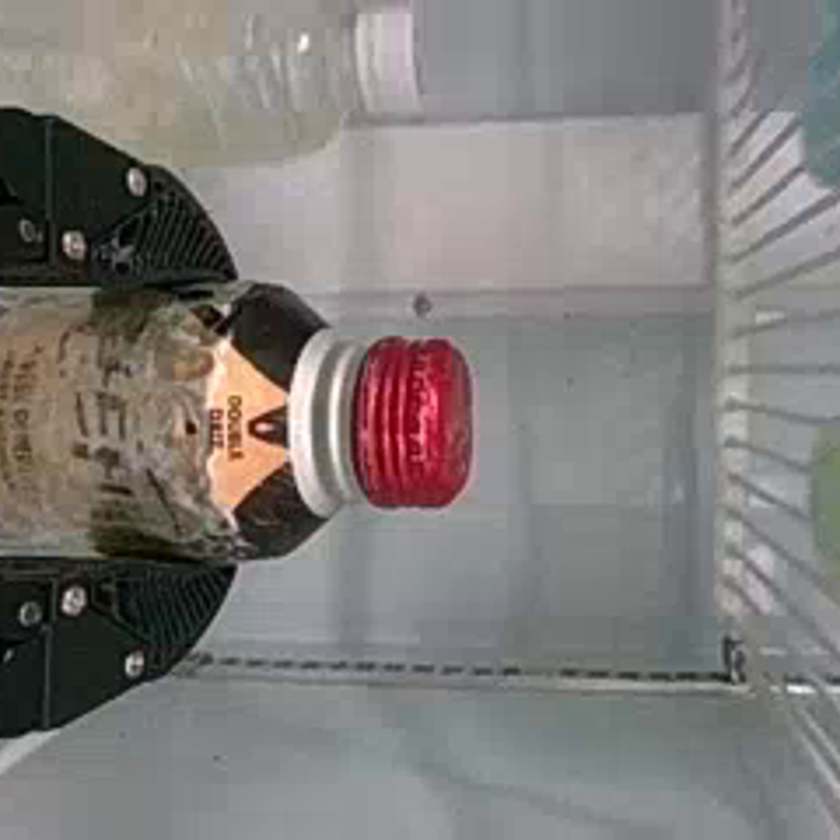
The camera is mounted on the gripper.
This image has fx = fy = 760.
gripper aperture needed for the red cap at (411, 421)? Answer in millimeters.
25

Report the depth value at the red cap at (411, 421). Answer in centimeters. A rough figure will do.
16

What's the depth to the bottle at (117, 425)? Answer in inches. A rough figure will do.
6

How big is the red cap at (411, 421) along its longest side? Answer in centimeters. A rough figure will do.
4

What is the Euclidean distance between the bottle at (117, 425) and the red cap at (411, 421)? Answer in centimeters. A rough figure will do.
6

